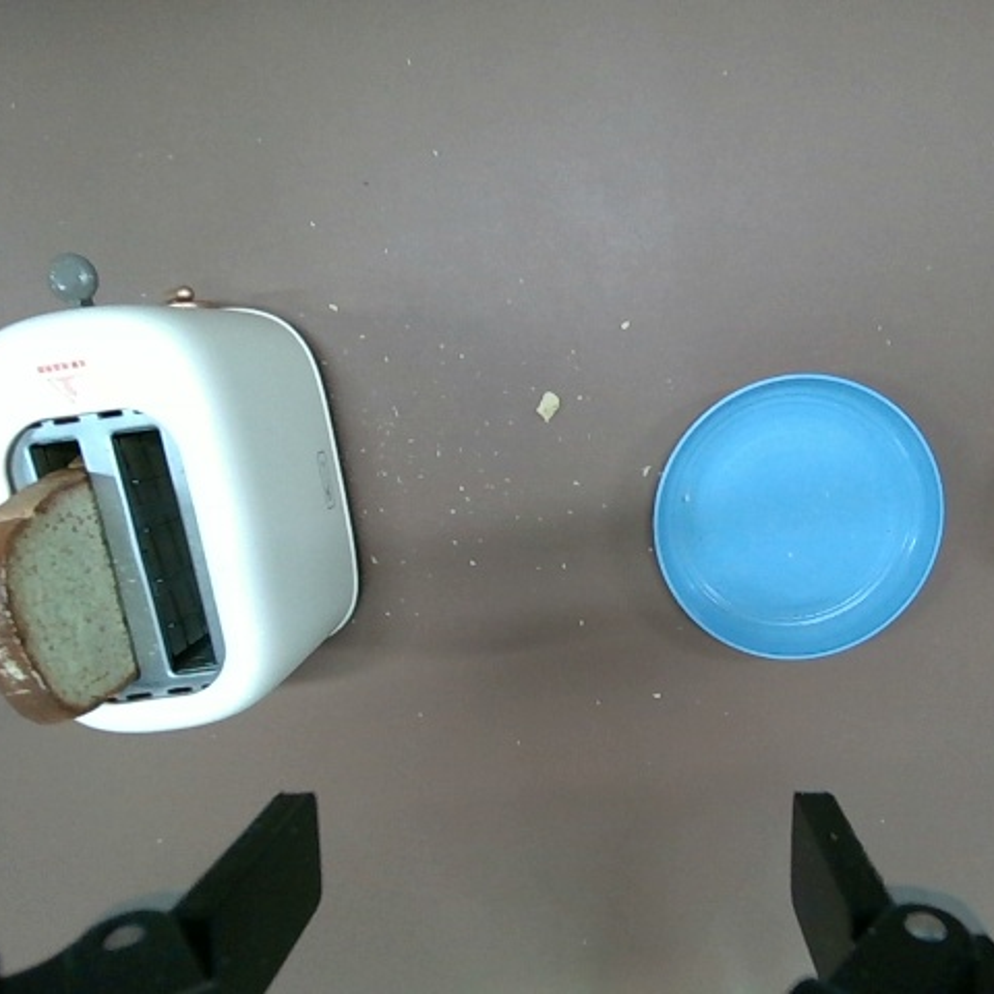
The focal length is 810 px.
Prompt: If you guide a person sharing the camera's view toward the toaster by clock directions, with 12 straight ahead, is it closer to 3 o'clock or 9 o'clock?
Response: 9 o'clock

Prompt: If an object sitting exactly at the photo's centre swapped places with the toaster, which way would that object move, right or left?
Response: left

